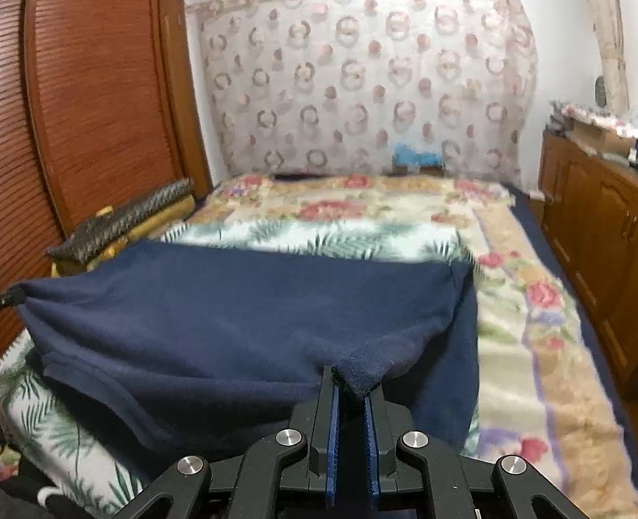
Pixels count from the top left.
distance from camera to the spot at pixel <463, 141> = 184.8 centimetres
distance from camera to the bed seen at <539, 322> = 59.2 centimetres
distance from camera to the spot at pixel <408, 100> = 185.3 centimetres
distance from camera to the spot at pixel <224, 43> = 188.7 centimetres
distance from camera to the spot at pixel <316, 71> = 189.4 centimetres
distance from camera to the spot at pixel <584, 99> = 140.0 centimetres
